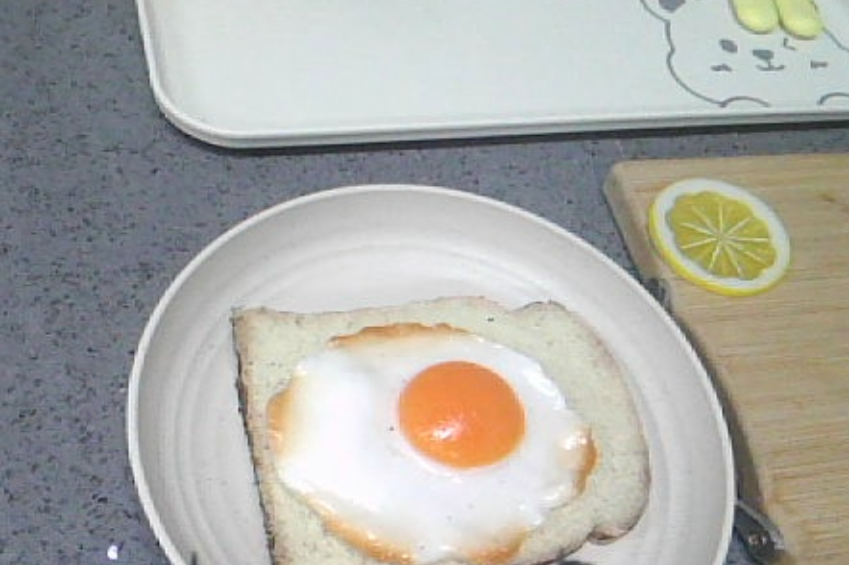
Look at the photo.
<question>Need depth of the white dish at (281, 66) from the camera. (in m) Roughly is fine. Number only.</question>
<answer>0.41</answer>
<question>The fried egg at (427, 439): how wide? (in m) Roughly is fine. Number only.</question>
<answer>0.09</answer>
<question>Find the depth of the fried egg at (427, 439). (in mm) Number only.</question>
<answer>298</answer>
